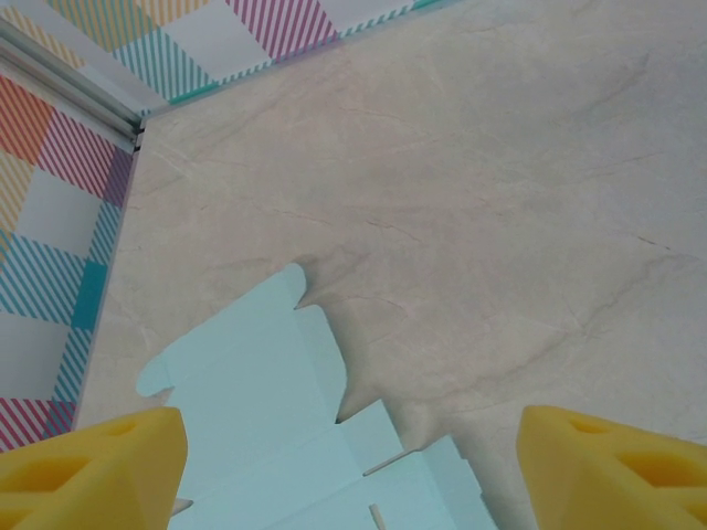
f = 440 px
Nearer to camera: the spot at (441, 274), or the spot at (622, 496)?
spot at (622, 496)

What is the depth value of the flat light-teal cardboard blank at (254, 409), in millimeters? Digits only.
351

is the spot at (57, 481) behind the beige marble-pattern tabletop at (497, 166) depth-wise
Nope.

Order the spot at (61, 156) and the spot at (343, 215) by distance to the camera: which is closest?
spot at (343, 215)

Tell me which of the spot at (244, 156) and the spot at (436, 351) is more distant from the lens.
spot at (244, 156)

